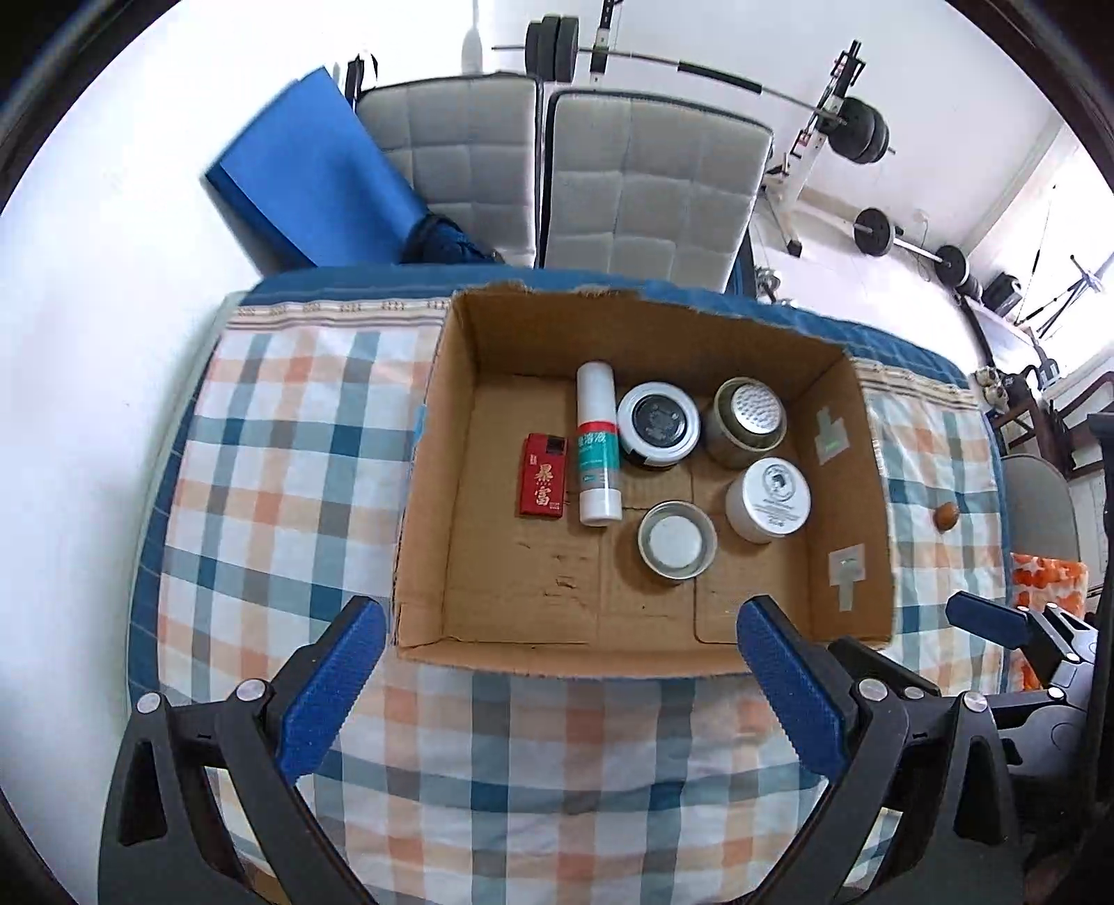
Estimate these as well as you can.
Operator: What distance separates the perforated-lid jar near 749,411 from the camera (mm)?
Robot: The depth is 322mm.
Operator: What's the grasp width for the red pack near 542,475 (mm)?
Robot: I'd put it at 36mm.
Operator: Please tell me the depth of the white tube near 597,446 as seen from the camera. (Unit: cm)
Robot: Somewhere near 33.3cm.
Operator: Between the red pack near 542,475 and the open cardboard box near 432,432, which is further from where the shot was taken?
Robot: Probably the red pack.
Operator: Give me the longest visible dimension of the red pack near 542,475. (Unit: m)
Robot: Best guess, 0.071m.
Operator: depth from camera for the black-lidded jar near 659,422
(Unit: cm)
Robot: Close to 35.2cm.
